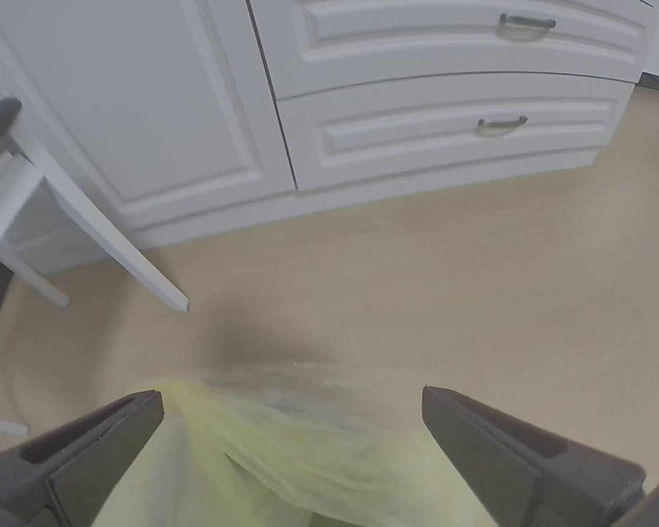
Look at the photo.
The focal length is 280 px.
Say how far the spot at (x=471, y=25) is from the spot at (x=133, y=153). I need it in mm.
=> 552
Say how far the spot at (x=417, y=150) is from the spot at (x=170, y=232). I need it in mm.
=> 529
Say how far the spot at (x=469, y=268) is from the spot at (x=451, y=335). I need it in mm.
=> 132
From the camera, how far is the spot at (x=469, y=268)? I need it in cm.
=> 49.6
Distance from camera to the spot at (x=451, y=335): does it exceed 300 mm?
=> Yes
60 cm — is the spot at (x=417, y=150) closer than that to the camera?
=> Yes
